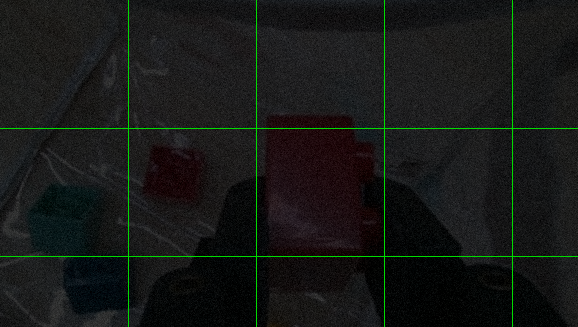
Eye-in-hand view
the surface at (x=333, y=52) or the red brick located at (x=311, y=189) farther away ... the surface at (x=333, y=52)
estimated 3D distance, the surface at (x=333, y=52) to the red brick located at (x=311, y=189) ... 9.0 in
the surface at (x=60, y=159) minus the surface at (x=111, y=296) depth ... 1.6 in
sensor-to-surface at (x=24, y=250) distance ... 10.2 in
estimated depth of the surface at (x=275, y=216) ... 3.6 in
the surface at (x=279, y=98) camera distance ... 11.6 in
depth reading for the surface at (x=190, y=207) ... 10.7 in
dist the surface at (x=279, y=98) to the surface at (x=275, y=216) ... 8.3 in
